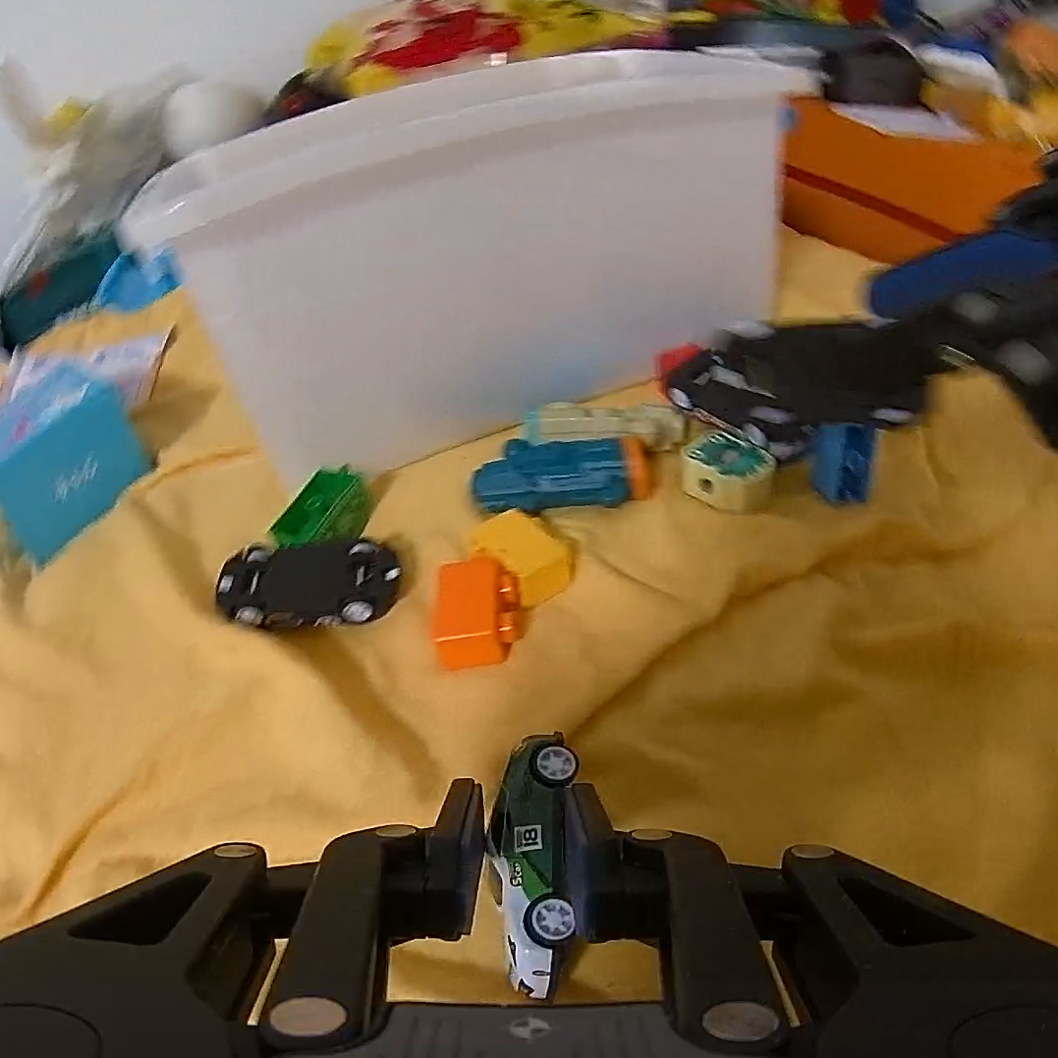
Measuring how far the green brick at pixel (x=324, y=506) is from the blue car, with the tape's end hooked on the green brick at pixel (x=324, y=506), which way does the tape run across the photo: right or left? right
Exchanging the blue car with the blue brick at pixel (x=842, y=463), does the blue brick at pixel (x=842, y=463) travel toward the image's left or right side? left
To put the blue brick at pixel (x=842, y=463) at the image centre by sliding the object itself, should it move right or left? left
If the image were mirrored left to right before planning, on which side, right or left, would the green brick at pixel (x=324, y=506) appear? right
